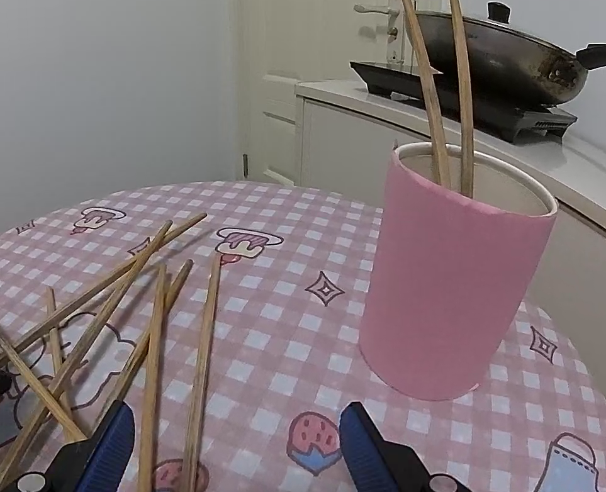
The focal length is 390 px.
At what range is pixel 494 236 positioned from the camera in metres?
0.133

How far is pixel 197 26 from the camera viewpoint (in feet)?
4.529

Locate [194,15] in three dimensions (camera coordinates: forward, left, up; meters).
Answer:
(1.352, 0.384, 0.961)

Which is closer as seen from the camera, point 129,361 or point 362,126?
point 129,361

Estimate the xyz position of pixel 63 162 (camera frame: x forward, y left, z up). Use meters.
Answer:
(1.296, 0.905, 0.365)

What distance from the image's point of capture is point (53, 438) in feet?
0.464

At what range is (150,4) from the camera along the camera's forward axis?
1.223 metres

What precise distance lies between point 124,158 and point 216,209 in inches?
52.28

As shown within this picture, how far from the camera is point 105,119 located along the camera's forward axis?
133.7 centimetres

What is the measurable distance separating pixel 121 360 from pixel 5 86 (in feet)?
4.656

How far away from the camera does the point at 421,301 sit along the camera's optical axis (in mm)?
161

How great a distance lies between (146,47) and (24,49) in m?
0.474

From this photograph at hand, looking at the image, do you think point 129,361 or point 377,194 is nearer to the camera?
point 129,361

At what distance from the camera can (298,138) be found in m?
0.629

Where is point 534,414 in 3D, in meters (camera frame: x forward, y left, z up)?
(0.177, -0.135, -0.085)

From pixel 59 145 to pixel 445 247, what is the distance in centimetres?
153.0

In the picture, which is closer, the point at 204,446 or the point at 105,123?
the point at 204,446

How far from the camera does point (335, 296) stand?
0.820 feet

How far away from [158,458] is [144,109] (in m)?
1.540

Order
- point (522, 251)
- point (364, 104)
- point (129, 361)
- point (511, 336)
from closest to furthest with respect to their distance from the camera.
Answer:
point (522, 251) → point (129, 361) → point (511, 336) → point (364, 104)

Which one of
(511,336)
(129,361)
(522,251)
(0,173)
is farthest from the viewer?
(0,173)

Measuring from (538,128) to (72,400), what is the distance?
0.587 metres

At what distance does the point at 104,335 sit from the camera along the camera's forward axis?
0.672 ft
